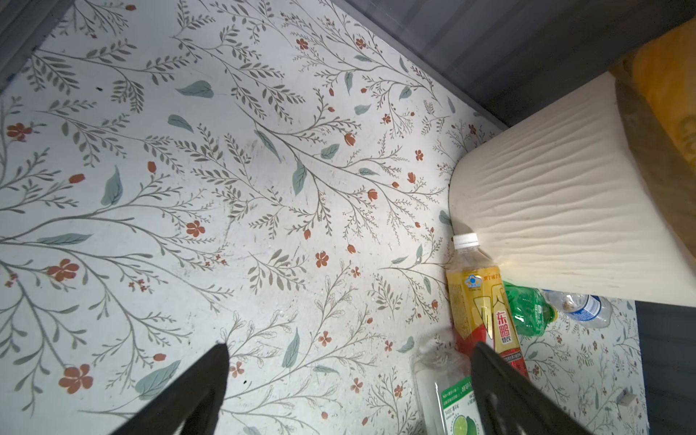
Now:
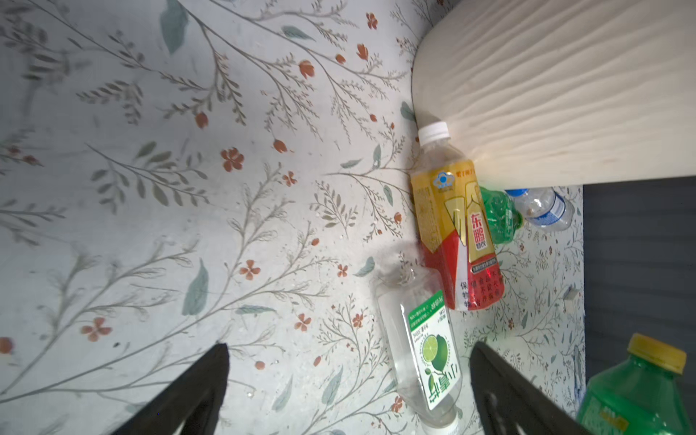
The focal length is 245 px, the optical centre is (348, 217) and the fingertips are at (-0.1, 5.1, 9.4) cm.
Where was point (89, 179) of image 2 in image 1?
[247, 273]
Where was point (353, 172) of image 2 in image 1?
[400, 267]
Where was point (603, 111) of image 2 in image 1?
[596, 252]
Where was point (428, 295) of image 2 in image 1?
[460, 378]
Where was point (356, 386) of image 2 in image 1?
out of view
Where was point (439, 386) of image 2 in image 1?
out of view
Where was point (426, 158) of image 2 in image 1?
[459, 258]
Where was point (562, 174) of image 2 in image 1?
[577, 287]
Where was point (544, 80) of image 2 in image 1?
[549, 222]
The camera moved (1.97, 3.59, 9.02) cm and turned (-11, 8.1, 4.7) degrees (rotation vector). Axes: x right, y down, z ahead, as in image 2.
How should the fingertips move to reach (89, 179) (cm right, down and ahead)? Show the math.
Same point in image 1: (247, 273)
Lens distortion: small
Without the rotation = (247, 273) rotated by (11, -8.1, -4.7) degrees = (211, 237)
Parallax in x = 211 - 89 = 122 px
Pixels from centre = 211 - 348 = -137 px
Depth = (focal length · move right - pixels from centre · move ahead) / parallax = (245 · 1.97 - (-137) · 9.02) / 122 = (482.65 - (-1235.74)) / 122 = 1718.39 / 122 = 14.1 cm
Right of the camera = (x - centre x) · depth / focal length = (89 - 348) · 14.1 / 245 = -14.9 cm
Down from the camera = (y - centre y) · depth / focal length = (179 - 217) · 14.1 / 245 = -2.2 cm
From the fingertips = (right, down, depth) - fingertips = (-14.9, -2.2, 14.1) - (-0.1, 5.1, 9.4) = (-14.8, -7.3, 4.7) cm
Between the fingers? no
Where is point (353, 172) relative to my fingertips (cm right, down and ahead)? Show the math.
Same point in image 1: (400, 267)
Lens distortion: small, but non-square pixels can throw off triangulation
Depth by eye ≈ 24.5 cm
Right of the camera ≈ 0.5 cm
Down from the camera ≈ -4.2 cm
From the fingertips = (right, down, depth) - fingertips = (0.5, -4.2, 24.5) - (-0.1, 5.1, 9.4) = (0.6, -9.3, 15.1) cm
Between the fingers? no
